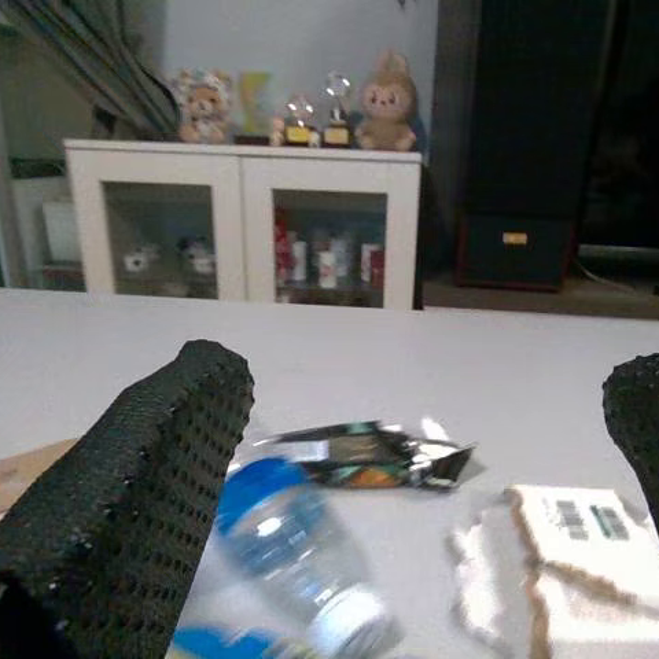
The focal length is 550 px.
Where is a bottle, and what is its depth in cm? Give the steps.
Pixel: (279, 529)
Endpoints: (268, 595), (342, 529)
Size in pixels = √((342 - 268)² + (595 - 529)²) = 99 px
True size ≈ 4.3 cm
Depth = focal length × true size / size in pixels = 550 × 4.3 / 99 = 23.9 cm
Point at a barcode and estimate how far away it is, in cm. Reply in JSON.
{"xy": [569, 515], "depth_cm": 26.3}
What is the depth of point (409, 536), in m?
0.283
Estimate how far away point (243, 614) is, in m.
0.237
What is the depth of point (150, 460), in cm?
6.5
